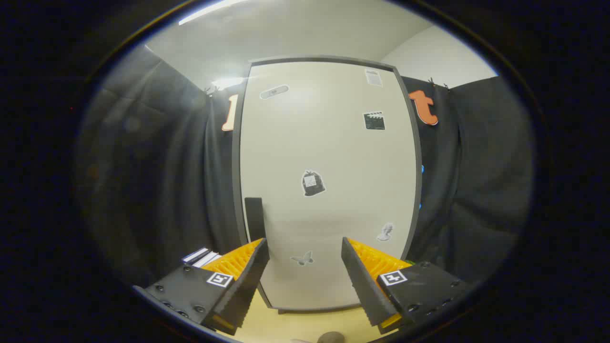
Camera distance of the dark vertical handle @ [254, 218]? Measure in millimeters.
219 millimeters
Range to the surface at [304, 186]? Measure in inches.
10 inches
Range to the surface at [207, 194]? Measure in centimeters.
78 centimeters
